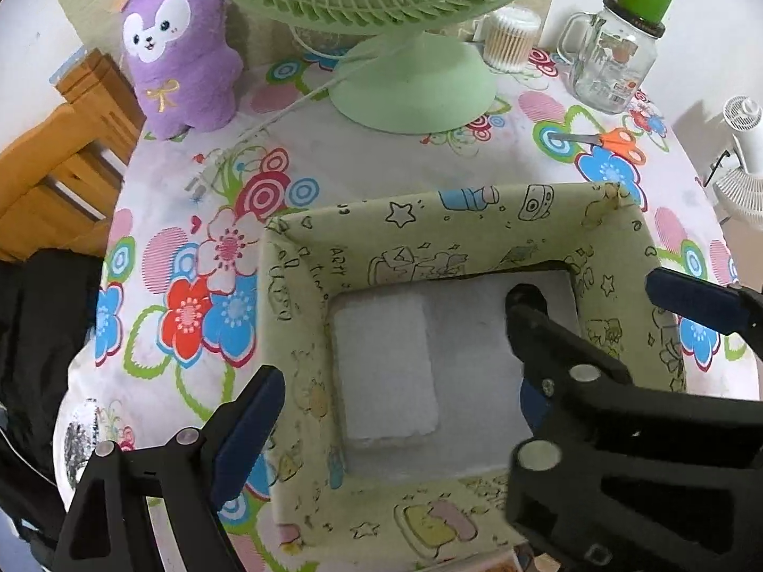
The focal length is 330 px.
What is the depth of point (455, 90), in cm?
27.4
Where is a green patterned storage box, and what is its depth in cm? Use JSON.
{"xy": [450, 213], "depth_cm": 14.3}
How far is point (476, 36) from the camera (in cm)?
31.2
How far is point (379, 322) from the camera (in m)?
0.183
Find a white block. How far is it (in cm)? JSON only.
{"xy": [384, 362], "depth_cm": 17.6}
